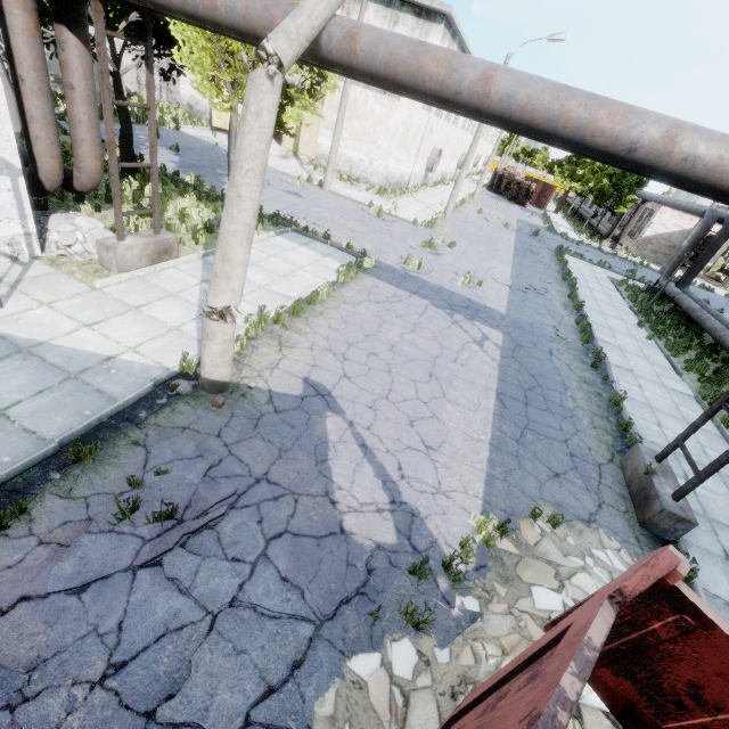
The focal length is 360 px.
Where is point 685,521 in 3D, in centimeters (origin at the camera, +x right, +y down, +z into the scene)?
(534, 261, 607)

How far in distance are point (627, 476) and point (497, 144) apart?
3797 cm

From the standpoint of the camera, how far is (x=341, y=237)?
15055mm

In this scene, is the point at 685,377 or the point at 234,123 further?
the point at 685,377

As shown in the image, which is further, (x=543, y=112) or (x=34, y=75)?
(x=34, y=75)

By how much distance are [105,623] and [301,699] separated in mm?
1980

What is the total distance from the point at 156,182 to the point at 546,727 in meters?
10.5

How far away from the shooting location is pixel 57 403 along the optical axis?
17.0ft

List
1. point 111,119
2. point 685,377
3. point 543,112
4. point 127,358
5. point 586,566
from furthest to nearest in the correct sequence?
point 685,377 > point 111,119 > point 127,358 > point 586,566 > point 543,112

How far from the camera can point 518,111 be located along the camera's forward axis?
4516 mm

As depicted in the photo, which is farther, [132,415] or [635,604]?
[132,415]

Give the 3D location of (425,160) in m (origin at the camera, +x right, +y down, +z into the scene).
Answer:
(5.16, -17.32, 30.88)

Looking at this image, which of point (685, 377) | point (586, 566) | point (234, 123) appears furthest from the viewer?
point (685, 377)

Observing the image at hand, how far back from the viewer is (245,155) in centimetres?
451

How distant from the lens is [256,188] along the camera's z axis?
473 centimetres

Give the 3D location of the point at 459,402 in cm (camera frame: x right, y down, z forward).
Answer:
(208, 83, 796)

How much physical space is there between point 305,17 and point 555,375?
964 centimetres

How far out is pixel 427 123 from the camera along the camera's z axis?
1058 inches

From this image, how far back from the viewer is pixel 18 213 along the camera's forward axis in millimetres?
7340

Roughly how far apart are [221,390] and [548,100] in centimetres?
613

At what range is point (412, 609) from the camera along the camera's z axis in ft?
13.2

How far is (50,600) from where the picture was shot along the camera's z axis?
347 centimetres

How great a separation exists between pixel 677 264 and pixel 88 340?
28.2m
